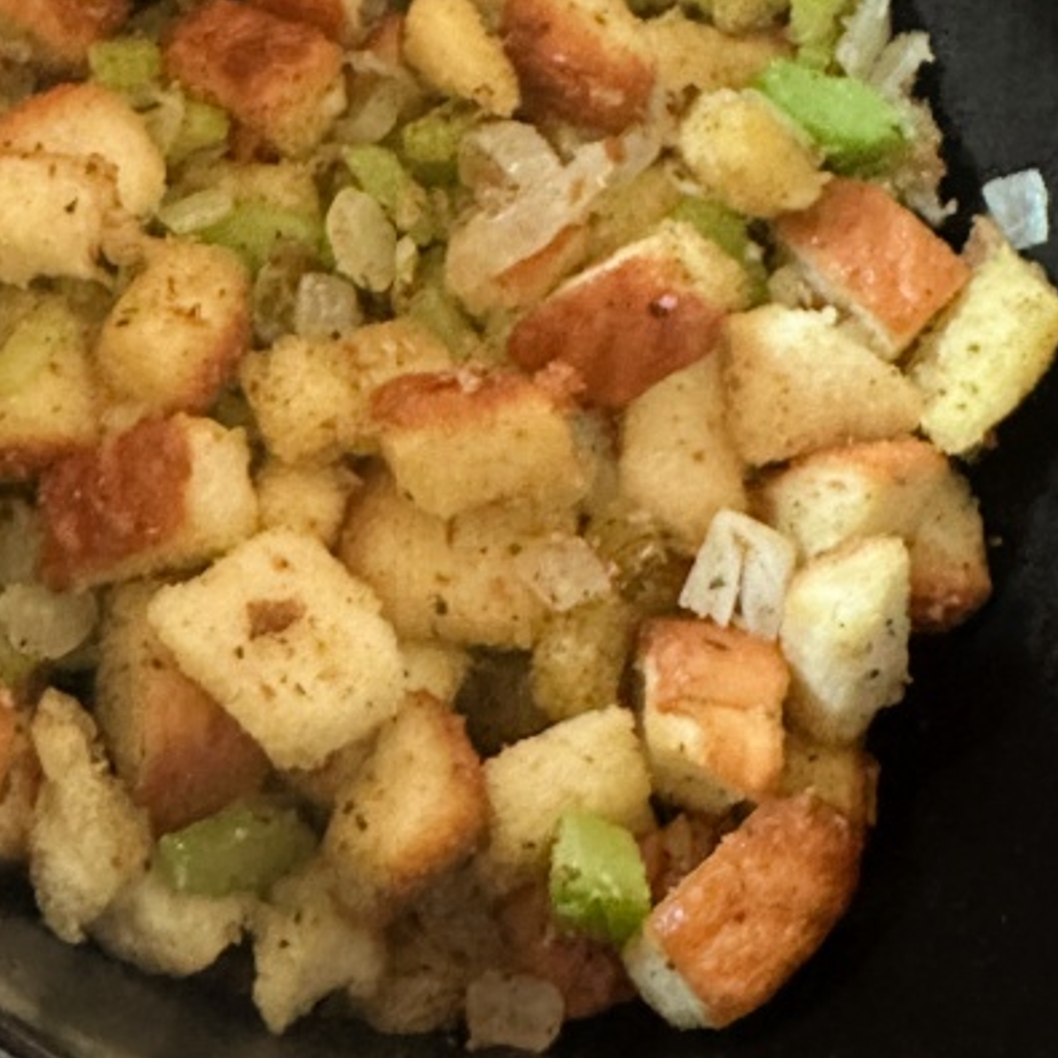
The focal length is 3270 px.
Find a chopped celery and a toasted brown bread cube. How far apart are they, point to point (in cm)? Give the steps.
Chopped celery: pixel (237, 850), depth ≈ 30.4 cm
Toasted brown bread cube: pixel (167, 721), depth ≈ 30.1 cm
Difference across the image ≈ 1.4 cm
Depth difference = 30.4 − 30.1 = 0.3 cm
Distance = √(difference across the image² + depth difference²) = √(1.4² + 0.3²) = 1.4 cm
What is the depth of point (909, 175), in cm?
33.2
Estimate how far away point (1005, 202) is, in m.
0.33
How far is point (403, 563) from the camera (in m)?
0.31
